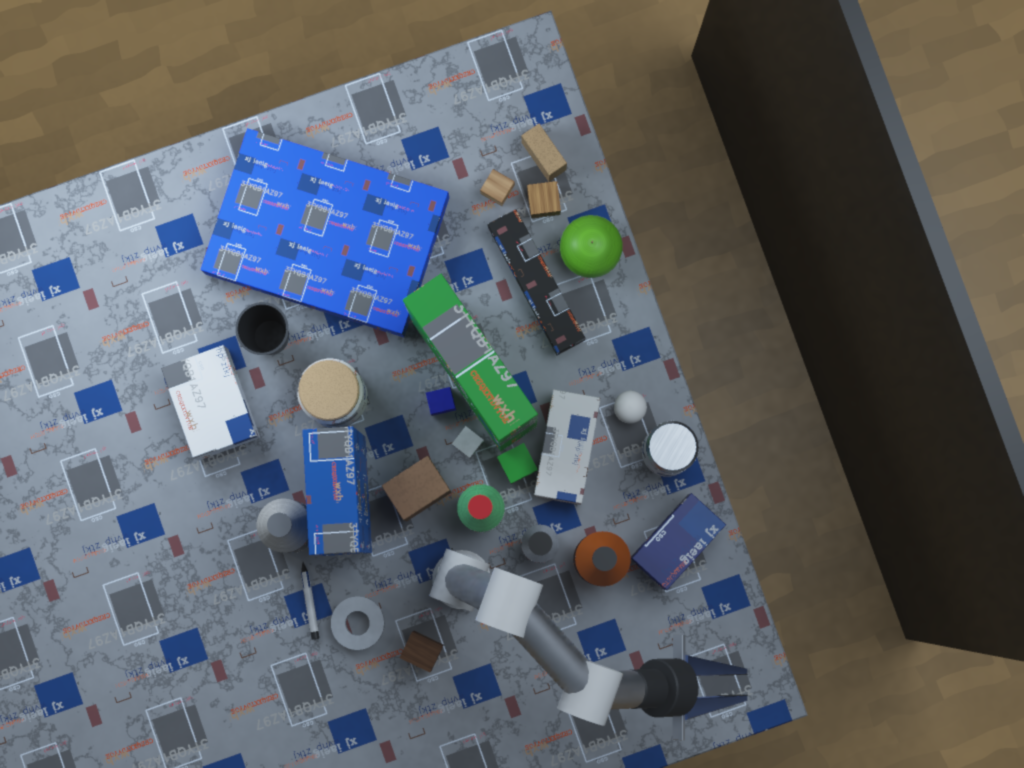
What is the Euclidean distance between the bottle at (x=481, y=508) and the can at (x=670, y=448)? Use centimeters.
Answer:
25
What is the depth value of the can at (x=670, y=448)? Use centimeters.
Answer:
298
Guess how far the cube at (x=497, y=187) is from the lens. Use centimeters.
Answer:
310
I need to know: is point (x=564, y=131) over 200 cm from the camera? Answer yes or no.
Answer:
Yes.
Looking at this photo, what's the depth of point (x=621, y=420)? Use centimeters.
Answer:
308
